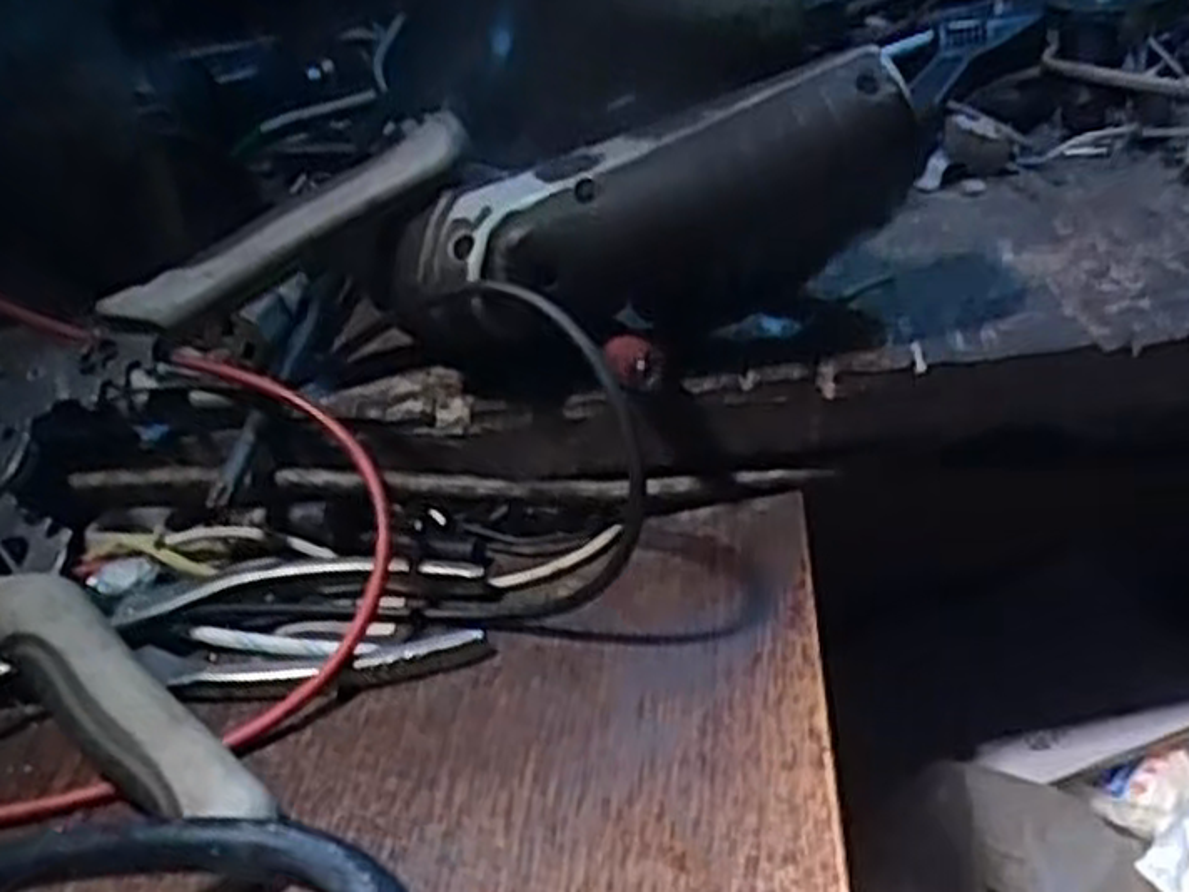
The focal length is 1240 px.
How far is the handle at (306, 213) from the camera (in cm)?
29.7
